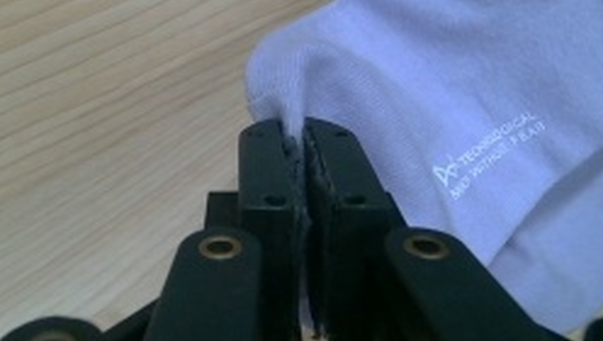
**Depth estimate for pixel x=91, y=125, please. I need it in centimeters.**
17.6 centimeters

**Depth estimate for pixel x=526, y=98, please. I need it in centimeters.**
15.8 centimeters

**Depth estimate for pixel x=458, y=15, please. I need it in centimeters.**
15.6 centimeters

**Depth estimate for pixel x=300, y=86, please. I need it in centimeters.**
11.5 centimeters

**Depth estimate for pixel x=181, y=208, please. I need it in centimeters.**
17.1 centimeters

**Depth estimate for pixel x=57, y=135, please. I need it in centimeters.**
17.1 centimeters

